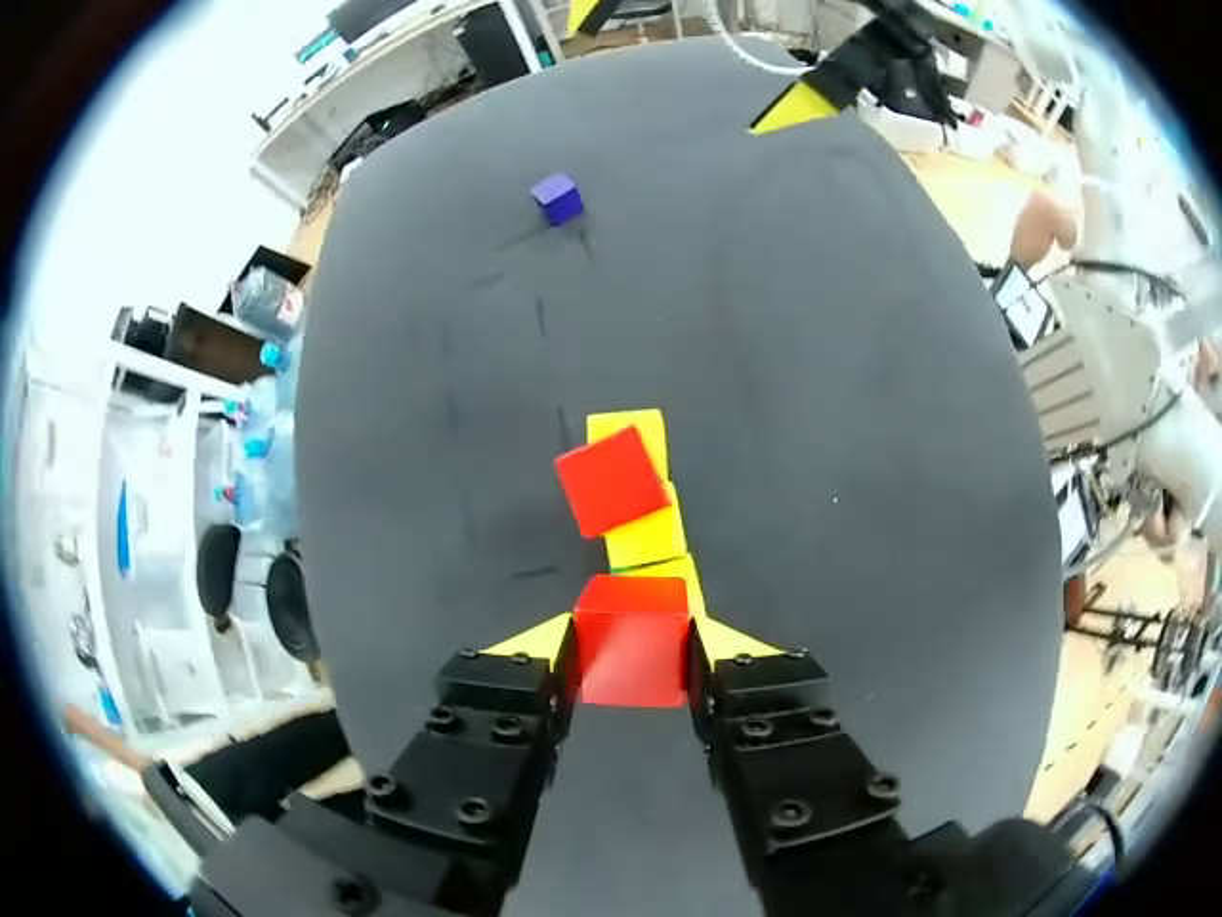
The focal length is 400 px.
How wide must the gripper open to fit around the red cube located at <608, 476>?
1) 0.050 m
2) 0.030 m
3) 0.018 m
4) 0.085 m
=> 2) 0.030 m
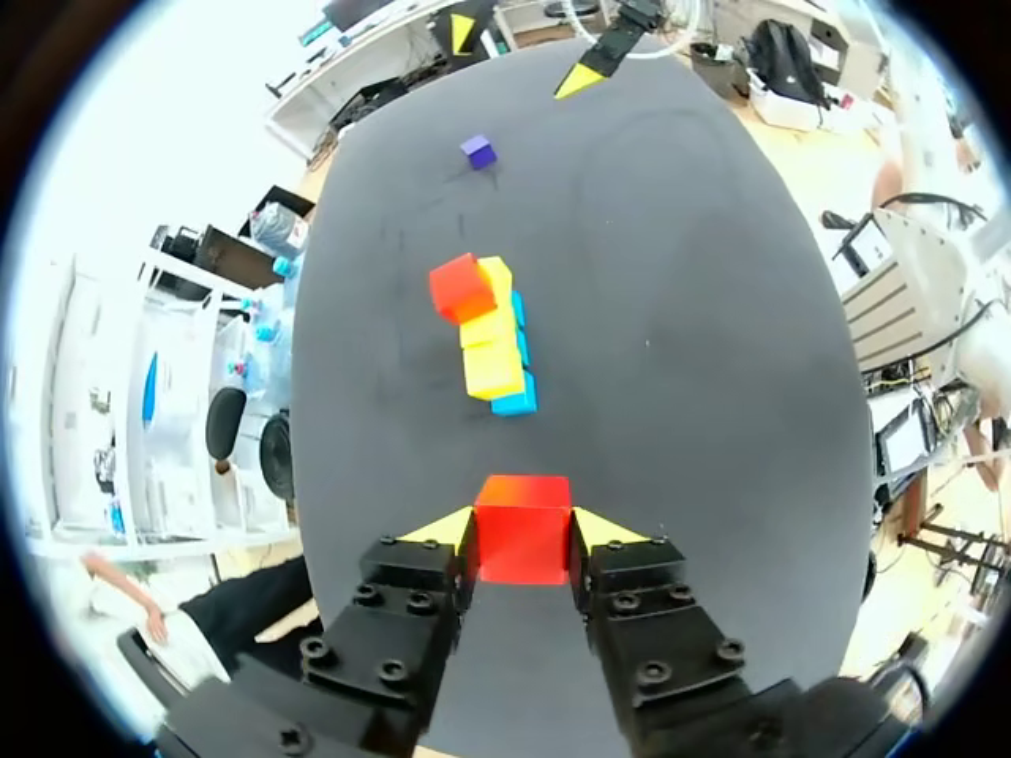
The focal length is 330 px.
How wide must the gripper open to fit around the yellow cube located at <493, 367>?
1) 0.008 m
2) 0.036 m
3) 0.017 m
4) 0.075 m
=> 2) 0.036 m
